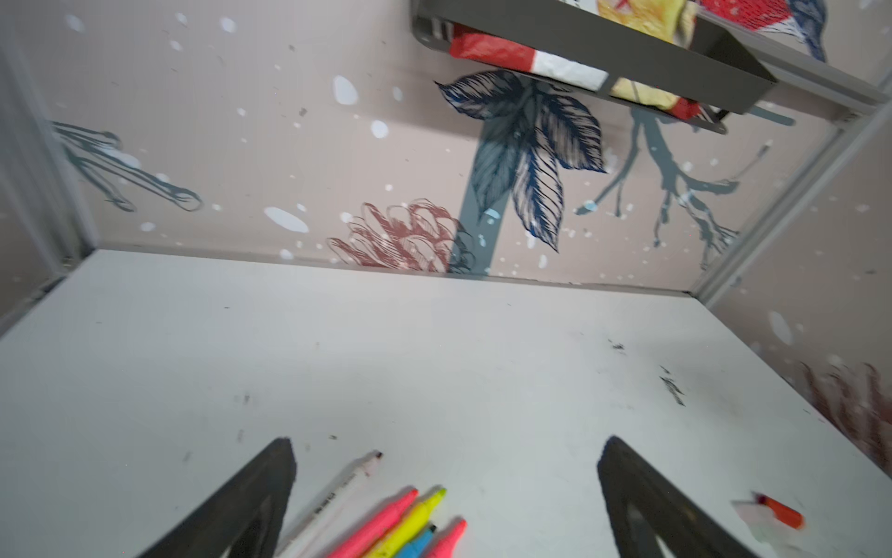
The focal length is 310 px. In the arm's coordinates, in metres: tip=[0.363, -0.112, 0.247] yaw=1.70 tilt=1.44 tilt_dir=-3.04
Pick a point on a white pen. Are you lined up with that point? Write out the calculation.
White pen: pixel (337, 485)
Going straight down, the gripper lands: below the picture
Error right in the picture ≈ -0.040 m
Error up in the picture ≈ 0.085 m
Picture right, in the arm's axes = (cos(yaw), sin(yaw)) = (cos(1.70), sin(1.70)) = (-0.129, 0.992)
Picture up, in the arm's axes = (-sin(yaw), cos(yaw)) = (-0.992, -0.129)
Move = error right · picture right + error up · picture up = -0.040 · (-0.129, 0.992) + 0.085 · (-0.992, -0.129) = (-0.079, -0.051) m
New position = tip + move = (0.363, -0.112) + (-0.079, -0.051) = (0.284, -0.163) m
Length of the move = √((-0.079)² + (-0.051)²) = 0.094 m
Lined up (within 0.02 m)? 0.094 ≥ 0.02, so no
